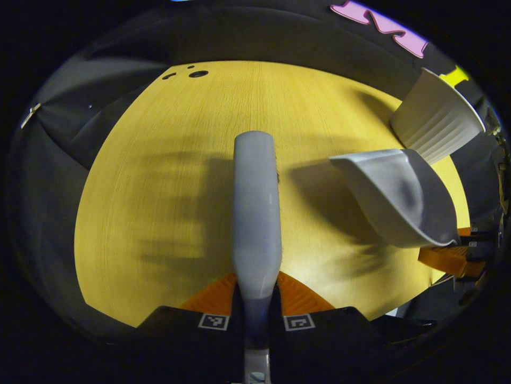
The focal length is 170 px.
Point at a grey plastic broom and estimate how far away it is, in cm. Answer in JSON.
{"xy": [256, 208], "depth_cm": 11.4}
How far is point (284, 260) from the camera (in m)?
0.180
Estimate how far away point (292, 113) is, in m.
0.287
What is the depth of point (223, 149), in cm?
24.2
